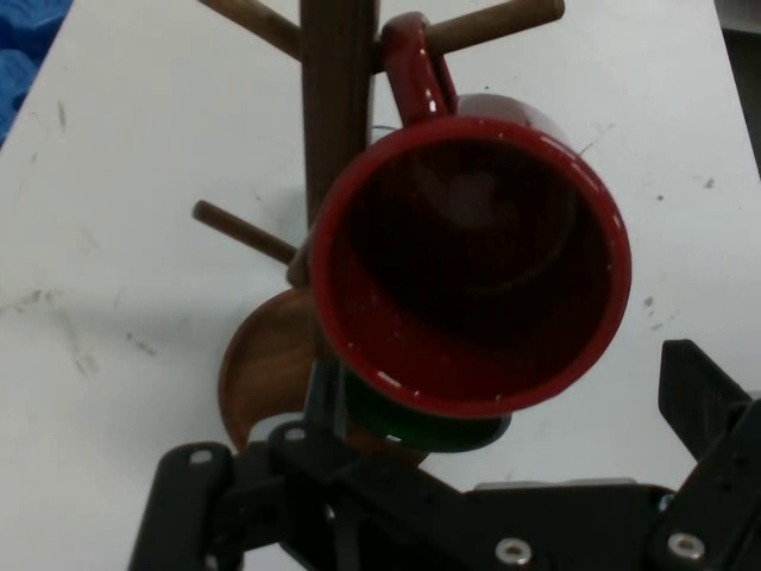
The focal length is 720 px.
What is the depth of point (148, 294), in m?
0.482
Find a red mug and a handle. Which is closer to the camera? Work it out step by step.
Red mug: at (471, 258), depth ≈ 31.2 cm
Handle: at (419, 74), depth ≈ 22.4 cm
Compare the depths: 22.4 < 31.2
Answer: handle
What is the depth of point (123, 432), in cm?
43.1
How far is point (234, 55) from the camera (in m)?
0.605
